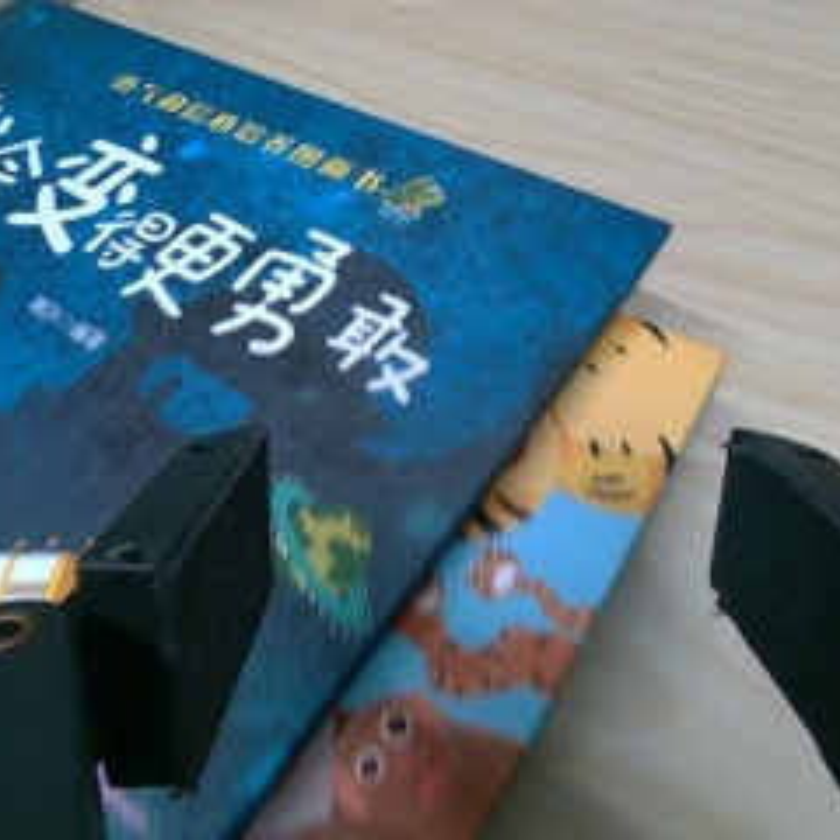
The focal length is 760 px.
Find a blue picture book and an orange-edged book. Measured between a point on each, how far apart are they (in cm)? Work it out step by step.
Blue picture book: at (113, 316), depth: about 16.1 cm
Orange-edged book: at (554, 526), depth: about 13.4 cm
Offset in the image plane: about 9.7 cm
Depth offset = 16.1 - 13.4 = 2.7 cm
Straight-line distance = sqrt(offset in the image plane^2 + depth offset^2) = sqrt(9.7^2 + 2.7^2) = 10.1 cm
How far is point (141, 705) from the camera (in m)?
0.067
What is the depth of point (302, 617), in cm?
12.2
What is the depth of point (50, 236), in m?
0.177
